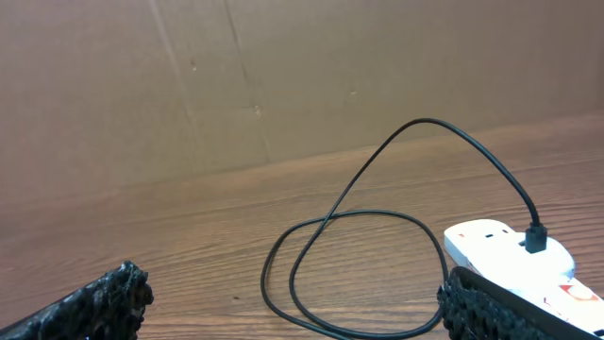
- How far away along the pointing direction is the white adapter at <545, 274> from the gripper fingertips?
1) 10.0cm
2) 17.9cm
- 1)
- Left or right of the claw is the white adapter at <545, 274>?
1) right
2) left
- 1)
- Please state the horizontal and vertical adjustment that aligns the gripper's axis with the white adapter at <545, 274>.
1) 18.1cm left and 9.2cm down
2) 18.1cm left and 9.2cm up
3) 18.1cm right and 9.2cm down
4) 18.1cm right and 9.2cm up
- 3)
